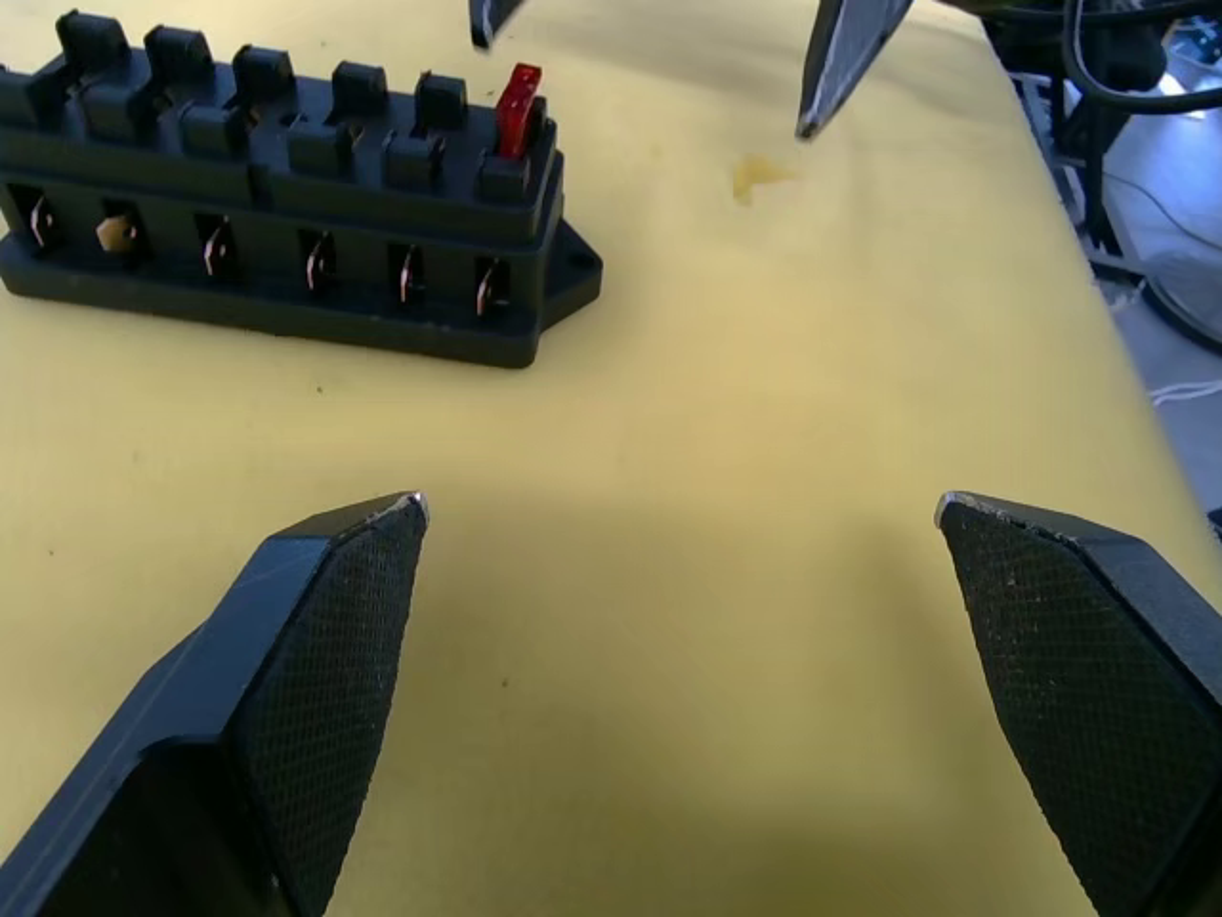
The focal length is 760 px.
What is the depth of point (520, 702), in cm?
9.7
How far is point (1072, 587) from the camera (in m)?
0.075
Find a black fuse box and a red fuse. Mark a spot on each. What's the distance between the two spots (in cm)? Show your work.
Black fuse box: pixel (184, 186), depth ≈ 12.4 cm
Red fuse: pixel (524, 85), depth ≈ 12.8 cm
Difference in the image plane ≈ 5.9 cm
Depth difference = 12.8 - 12.4 = 0.4 cm
Straight-line distance = sqrt(difference in the image plane^2 + depth difference^2) = sqrt(5.9^2 + 0.4^2) = 5.9 cm
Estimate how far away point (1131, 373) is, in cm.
16.6
